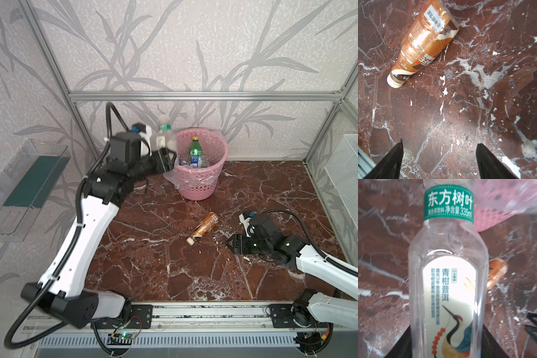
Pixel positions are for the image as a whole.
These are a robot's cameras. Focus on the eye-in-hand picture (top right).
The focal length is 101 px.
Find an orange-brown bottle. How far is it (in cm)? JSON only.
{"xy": [424, 46], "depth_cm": 14.5}
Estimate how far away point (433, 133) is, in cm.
19.0
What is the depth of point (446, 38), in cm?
14.5
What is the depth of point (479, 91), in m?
0.155
